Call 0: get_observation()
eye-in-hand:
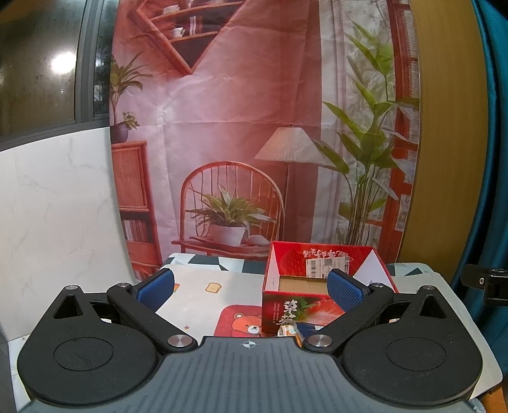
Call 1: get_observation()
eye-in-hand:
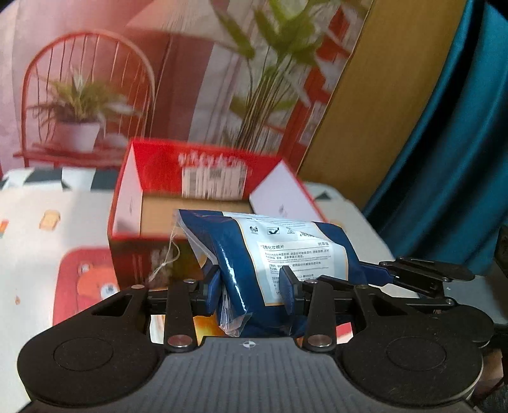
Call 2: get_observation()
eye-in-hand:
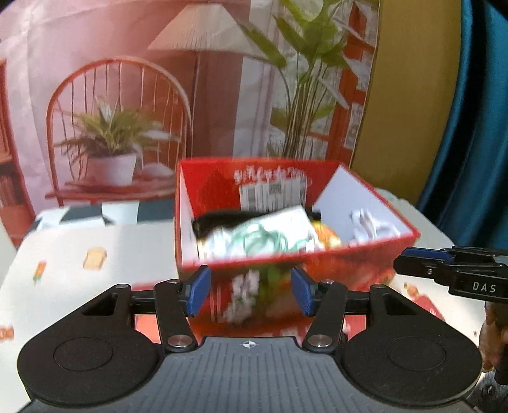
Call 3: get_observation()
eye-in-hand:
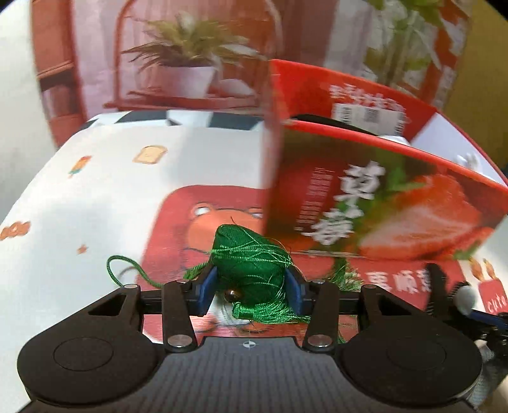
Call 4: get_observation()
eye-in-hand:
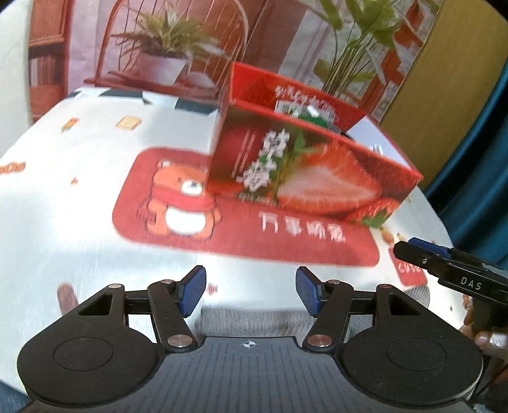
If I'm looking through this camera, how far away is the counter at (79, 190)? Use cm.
Around 24 centimetres
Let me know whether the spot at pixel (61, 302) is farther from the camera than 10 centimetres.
Yes
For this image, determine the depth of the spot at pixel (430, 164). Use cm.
Around 65 centimetres
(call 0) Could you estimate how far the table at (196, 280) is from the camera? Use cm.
Around 70 centimetres
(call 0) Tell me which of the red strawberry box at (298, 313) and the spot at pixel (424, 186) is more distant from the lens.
The spot at pixel (424, 186)
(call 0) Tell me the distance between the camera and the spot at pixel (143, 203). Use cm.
Around 95 centimetres
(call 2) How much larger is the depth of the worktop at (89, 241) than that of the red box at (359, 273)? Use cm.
Around 10 centimetres
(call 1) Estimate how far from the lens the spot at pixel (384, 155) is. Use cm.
Around 69 centimetres
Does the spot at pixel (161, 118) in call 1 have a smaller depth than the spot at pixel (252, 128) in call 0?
Yes
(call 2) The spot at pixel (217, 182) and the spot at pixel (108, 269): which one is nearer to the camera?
The spot at pixel (108, 269)
